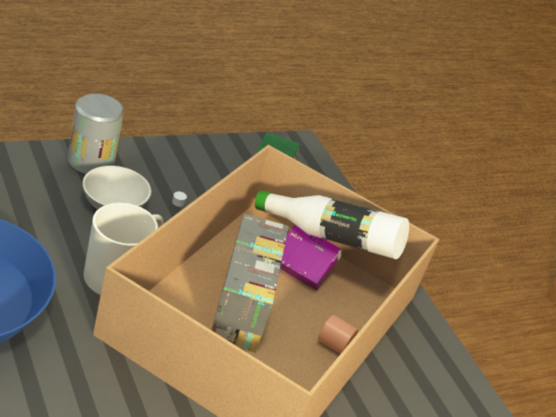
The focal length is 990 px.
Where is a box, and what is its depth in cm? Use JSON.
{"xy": [250, 282], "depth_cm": 130.4}
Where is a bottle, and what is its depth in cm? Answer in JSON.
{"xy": [340, 221], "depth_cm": 142.2}
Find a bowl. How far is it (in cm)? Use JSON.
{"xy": [115, 187], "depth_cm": 153.6}
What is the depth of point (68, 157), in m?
1.564
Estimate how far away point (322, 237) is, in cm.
145.3
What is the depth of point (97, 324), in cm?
128.5
